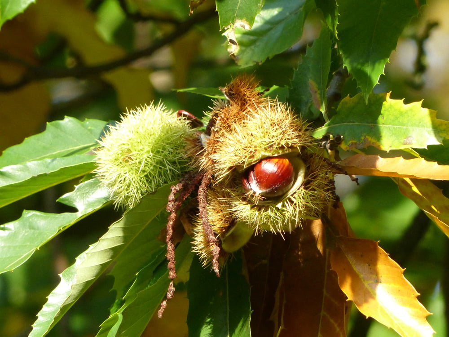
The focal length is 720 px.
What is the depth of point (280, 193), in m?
0.323
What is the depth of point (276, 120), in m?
0.325
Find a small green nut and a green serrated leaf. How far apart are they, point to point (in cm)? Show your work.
Small green nut: pixel (143, 153), depth ~ 35.8 cm
Green serrated leaf: pixel (312, 79), depth ~ 35.5 cm
Difference across the image ~ 9.2 cm
Depth difference = 35.8 - 35.5 = 0.3 cm
Distance = sqrt(difference across the image**2 + depth difference**2) = sqrt(9.2**2 + 0.3**2) = 9.2 cm
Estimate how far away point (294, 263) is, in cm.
36.8
